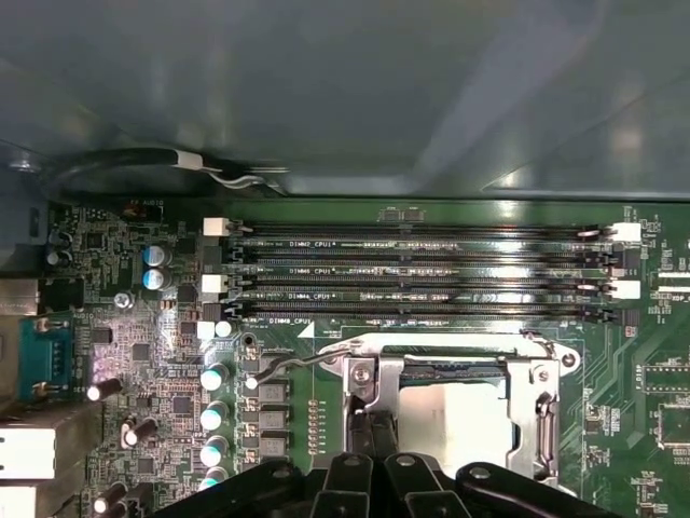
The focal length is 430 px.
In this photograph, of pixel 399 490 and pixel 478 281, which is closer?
pixel 399 490

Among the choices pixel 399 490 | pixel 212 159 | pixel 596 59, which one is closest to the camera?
pixel 596 59

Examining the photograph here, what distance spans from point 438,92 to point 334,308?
0.345 ft

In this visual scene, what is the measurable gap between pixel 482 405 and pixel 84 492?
0.16 m

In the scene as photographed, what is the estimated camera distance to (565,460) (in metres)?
0.17

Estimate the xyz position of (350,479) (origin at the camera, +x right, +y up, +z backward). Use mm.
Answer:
(2, -50, -98)

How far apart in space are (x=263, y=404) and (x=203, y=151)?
3.91 inches

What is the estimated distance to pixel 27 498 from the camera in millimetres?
142

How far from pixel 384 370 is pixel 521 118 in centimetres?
10.4

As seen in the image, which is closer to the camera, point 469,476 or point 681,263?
point 469,476

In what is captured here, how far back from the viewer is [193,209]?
0.17 meters

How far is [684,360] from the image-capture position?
0.17 metres

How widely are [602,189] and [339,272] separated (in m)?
0.10

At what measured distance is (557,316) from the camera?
16.8 centimetres

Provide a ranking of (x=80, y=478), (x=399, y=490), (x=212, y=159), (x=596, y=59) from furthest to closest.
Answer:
(x=80, y=478) → (x=212, y=159) → (x=399, y=490) → (x=596, y=59)

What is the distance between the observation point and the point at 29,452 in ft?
0.46

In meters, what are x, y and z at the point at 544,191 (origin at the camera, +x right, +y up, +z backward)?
(0.077, 0.028, -0.162)

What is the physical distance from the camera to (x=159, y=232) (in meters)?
0.17

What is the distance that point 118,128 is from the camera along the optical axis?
103 millimetres

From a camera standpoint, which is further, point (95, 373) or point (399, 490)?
point (95, 373)

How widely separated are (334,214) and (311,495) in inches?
3.99

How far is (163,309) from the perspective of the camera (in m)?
0.17

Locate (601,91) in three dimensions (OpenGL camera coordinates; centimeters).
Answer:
(4.5, 3.0, -7.4)
